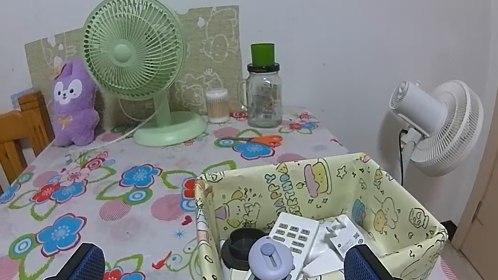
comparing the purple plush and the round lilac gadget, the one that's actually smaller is the round lilac gadget.
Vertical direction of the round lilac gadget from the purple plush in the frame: down
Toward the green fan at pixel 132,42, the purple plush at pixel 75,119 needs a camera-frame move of 7.7 inches right, 4.2 inches up and 6.5 inches back.
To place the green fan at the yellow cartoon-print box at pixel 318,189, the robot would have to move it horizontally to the right in the image.
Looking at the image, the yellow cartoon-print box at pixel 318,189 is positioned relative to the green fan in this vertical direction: down.
